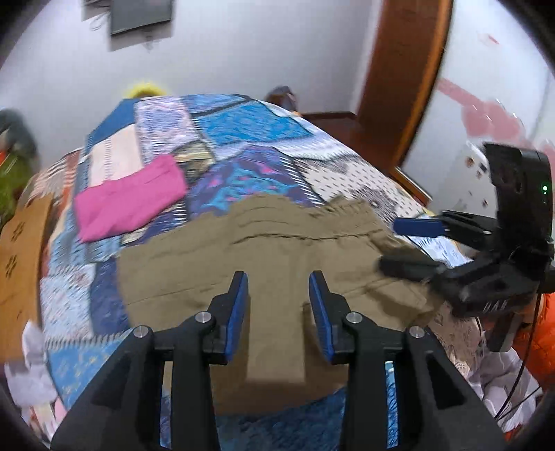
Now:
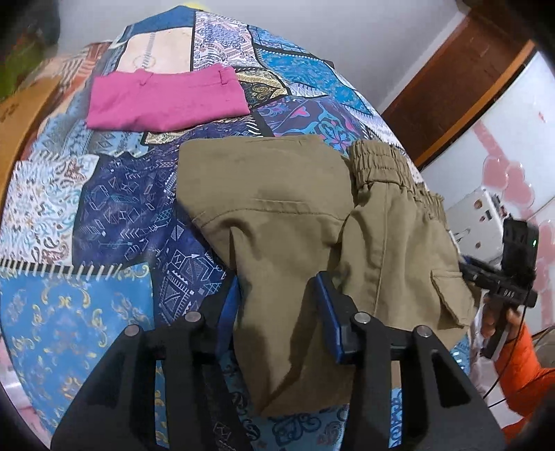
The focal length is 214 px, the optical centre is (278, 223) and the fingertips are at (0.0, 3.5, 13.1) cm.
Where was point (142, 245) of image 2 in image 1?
[129, 318]
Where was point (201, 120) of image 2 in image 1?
[155, 213]
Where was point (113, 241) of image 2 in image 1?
[114, 319]
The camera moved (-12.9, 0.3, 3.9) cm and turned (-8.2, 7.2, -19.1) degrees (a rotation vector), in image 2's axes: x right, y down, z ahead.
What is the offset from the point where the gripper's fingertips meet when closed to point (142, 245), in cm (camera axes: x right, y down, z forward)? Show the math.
Same point in image 1: (129, 318)
Lens distortion: too large to triangulate
Estimated depth ≈ 14.7 cm
Right of the camera ≈ -11.1 cm
Down from the camera ≈ 1.8 cm
Offset = (right, down, depth) - fingertips = (-11.1, 1.8, 14.7) - (0.0, 3.5, 13.1) = (-11.1, -1.7, 1.6) cm
Would the fingertips close on that exact spot? no
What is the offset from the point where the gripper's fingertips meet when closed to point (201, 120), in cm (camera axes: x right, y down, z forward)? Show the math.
Same point in image 1: (155, 213)
Lens distortion: too large to triangulate
Estimated depth ≈ 26.5 cm
Right of the camera ≈ -11.1 cm
Down from the camera ≈ -14.6 cm
Offset = (right, down, depth) - fingertips = (-11.1, -14.6, 26.5) - (0.0, 3.5, 13.1) = (-11.1, -18.1, 13.4) cm
Would the fingertips close on that exact spot? no
